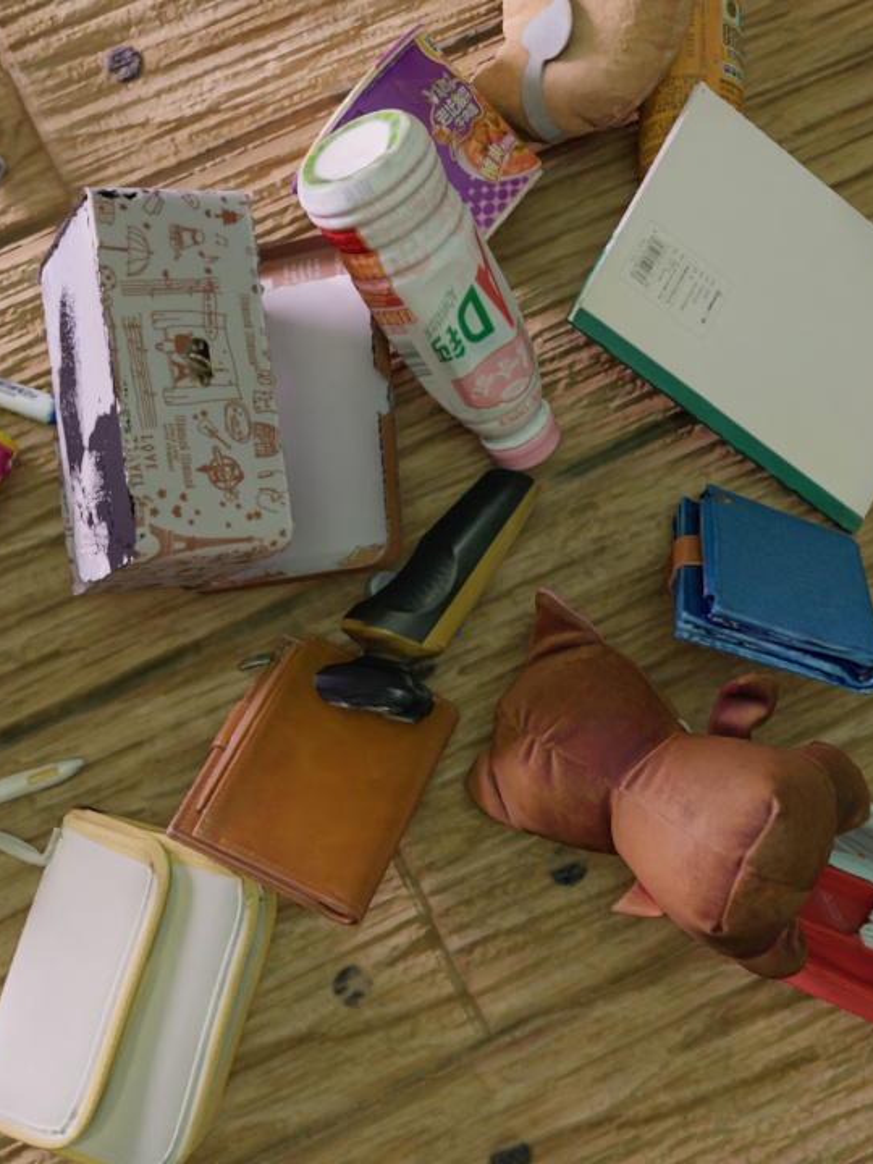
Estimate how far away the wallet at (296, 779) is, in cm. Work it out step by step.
Endpoints: (349, 653), (236, 872)
True size ≈ 12.4 cm
Apparent size = √((349 − 236)² + (872 − 653)²) = 246 px
Focal length ≈ 1480 px
Distance from the camera = focal length × true size ÷ apparent size = 1480 × 12.4 ÷ 246 = 74.6 cm
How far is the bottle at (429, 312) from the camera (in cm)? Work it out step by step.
Endpoints: (345, 123), (529, 469)
True size ≈ 19.6 cm
Apparent size = √((529 − 345)² + (469 − 123)²) = 392 px
Distance from the camera = focal length × true size ÷ apparent size = 1480 × 19.6 ÷ 392 = 74.0 cm
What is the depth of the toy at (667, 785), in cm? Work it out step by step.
Endpoints: (496, 706), (833, 849)
True size ≈ 17.9 cm
Apparent size = √((833 − 496)² + (849 − 706)²) = 366 px
Distance from the camera = focal length × true size ÷ apparent size = 1480 × 17.9 ÷ 366 = 72.4 cm
